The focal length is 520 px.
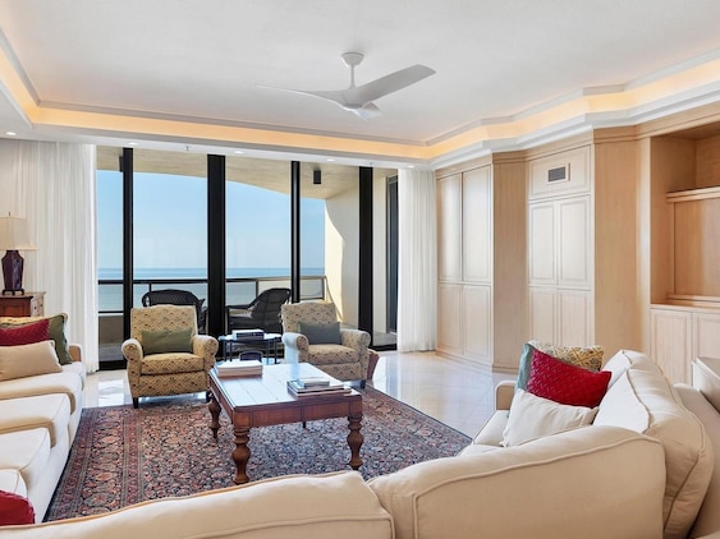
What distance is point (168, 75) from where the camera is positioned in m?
4.43

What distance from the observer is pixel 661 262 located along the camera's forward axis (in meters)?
4.93

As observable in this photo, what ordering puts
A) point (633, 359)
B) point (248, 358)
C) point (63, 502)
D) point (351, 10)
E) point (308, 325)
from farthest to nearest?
point (308, 325) → point (248, 358) → point (351, 10) → point (63, 502) → point (633, 359)

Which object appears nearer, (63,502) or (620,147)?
(63,502)

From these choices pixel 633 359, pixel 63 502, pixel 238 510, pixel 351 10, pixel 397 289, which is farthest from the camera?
pixel 397 289

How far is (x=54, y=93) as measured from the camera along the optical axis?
4.86 metres

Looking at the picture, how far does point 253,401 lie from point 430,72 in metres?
2.40

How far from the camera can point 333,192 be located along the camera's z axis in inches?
295

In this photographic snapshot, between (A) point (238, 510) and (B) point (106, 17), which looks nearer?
(A) point (238, 510)

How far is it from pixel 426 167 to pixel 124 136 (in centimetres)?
385

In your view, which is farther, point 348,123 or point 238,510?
point 348,123

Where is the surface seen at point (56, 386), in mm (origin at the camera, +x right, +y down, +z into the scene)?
(-1954, 754, 3329)

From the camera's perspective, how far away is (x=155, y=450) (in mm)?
3505

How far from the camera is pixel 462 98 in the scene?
5156 mm

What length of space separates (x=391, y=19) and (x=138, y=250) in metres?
4.45

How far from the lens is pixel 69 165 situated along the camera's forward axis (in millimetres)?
5738

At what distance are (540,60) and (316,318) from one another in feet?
10.6

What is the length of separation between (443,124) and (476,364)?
296 centimetres

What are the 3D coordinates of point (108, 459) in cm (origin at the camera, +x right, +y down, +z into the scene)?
(-163, 123, 334)

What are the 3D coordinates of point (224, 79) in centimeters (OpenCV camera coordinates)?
(-119, -167, 454)

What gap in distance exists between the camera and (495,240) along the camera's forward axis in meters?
6.12

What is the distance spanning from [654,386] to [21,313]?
4.91m

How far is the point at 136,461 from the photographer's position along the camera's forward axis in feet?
10.9
